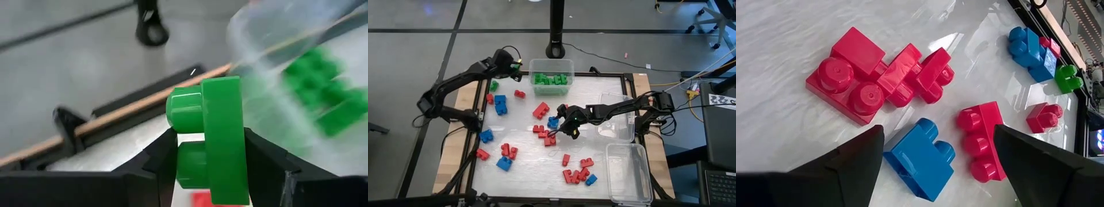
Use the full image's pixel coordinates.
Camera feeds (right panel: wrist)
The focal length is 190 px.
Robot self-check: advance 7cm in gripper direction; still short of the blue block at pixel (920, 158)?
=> no
